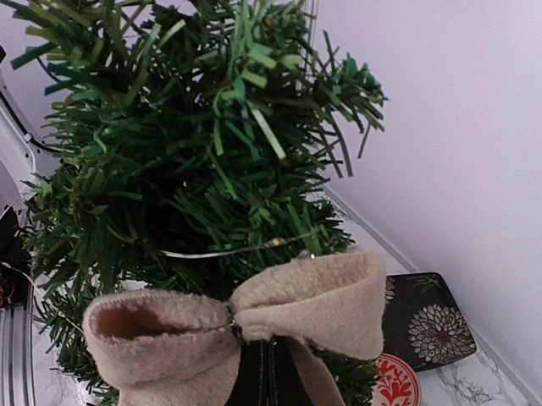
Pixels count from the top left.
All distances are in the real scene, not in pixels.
The straight-line distance between point <52, 357> and point <485, 22> is 86.2 centimeters.
From where the picture was taken, point <52, 357> is about 32.3 centimeters away.
The camera's distance to point <485, 22> comes out to 31.0 centimeters.
The estimated depth of point <220, 288> from the camera is 10.3 centimeters.
In this image, the depth of point <382, 46> is roughly 51.8 centimeters.
Seen from the camera, point <185, 339> lies at a depth of 7.6 centimeters.
Measured from the camera, point <305, 305> is 7.8 centimeters away.
